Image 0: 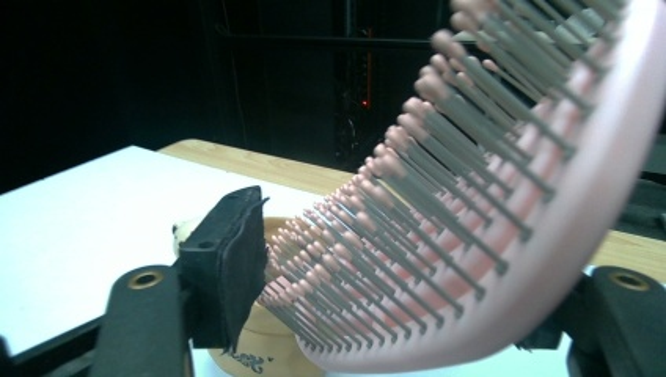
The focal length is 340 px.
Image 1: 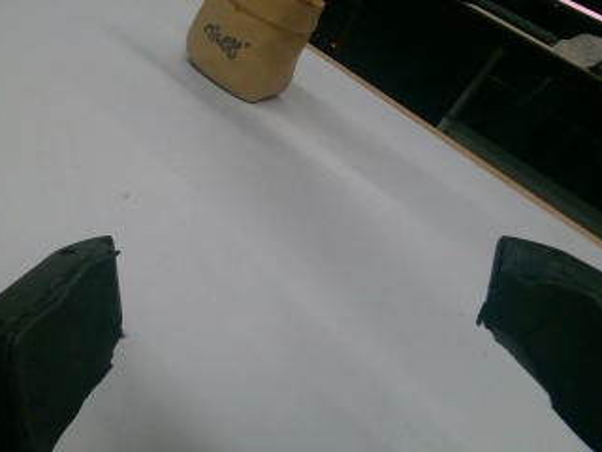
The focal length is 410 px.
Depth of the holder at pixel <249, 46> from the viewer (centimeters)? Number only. 27.7
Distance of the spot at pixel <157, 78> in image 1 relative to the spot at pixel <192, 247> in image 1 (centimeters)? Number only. 15.6
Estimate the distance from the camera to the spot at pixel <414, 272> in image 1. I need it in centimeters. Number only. 23.7
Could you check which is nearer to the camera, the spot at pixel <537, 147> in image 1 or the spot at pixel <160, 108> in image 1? spot at pixel <160, 108> in image 1
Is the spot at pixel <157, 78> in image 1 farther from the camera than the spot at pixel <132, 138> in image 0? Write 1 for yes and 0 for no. 0
